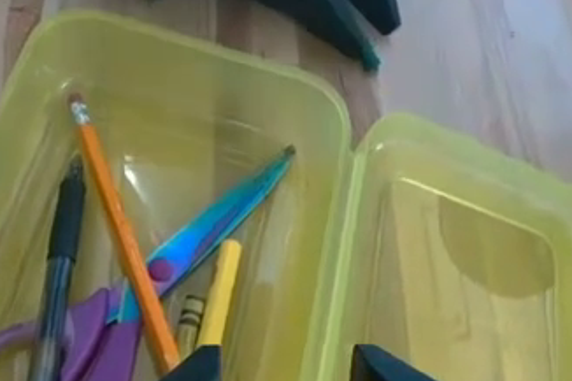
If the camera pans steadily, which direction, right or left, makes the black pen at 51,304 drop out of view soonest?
right
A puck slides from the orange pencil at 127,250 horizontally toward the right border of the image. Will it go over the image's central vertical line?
yes
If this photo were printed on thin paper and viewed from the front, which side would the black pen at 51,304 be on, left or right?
left
